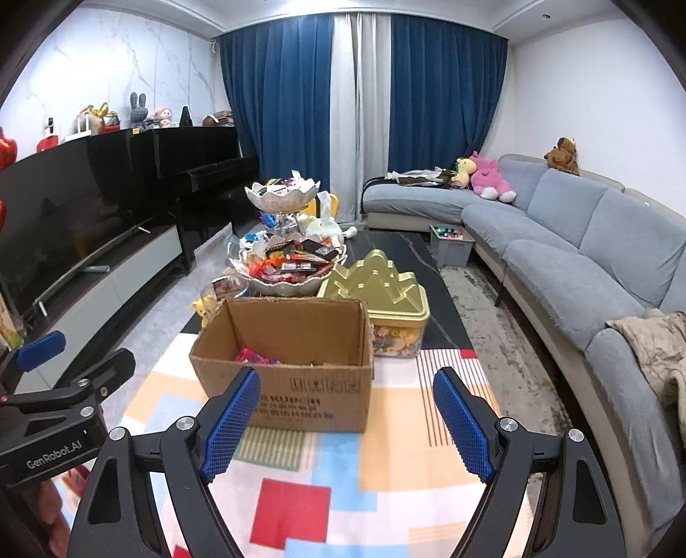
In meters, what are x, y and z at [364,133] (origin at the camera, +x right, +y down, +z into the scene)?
(0.167, -1.595, 2.257)

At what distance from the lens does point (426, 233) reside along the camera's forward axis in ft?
6.425

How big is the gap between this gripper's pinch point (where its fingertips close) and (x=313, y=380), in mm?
177

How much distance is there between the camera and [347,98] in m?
2.013

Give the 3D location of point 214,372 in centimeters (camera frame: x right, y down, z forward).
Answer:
(-16.7, 9.6, 29.4)

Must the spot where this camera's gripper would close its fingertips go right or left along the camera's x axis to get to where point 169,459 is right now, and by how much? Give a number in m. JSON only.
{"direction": "left", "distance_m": 0.055}

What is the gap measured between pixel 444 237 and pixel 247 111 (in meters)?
2.301

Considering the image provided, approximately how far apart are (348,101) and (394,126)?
0.518 metres

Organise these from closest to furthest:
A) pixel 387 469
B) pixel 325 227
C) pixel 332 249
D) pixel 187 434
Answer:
1. pixel 187 434
2. pixel 387 469
3. pixel 332 249
4. pixel 325 227

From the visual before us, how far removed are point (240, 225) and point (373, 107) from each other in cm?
171.9

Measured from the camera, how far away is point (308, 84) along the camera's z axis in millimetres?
1942

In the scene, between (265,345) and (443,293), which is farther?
(443,293)

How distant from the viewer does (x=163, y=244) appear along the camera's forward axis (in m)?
1.370

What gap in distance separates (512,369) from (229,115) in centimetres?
317.9

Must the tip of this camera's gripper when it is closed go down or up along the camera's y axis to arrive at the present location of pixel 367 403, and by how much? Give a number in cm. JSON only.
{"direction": "down", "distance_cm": 10.2}

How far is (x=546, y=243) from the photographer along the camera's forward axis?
1.101 meters

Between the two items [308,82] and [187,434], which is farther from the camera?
[308,82]

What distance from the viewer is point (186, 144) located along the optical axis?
1.576m

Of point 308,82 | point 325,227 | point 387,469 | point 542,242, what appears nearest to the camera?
point 387,469

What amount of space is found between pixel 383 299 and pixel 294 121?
2.456m

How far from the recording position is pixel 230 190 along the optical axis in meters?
1.927

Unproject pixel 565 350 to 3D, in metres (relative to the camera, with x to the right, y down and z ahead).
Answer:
(0.803, 0.201, 0.713)

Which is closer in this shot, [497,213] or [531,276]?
[531,276]

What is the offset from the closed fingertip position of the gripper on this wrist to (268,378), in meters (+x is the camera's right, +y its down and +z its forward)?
(-0.094, 0.061, 0.164)

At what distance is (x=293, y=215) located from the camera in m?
1.019

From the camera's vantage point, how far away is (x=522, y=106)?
1727 millimetres

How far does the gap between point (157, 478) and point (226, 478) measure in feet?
0.414
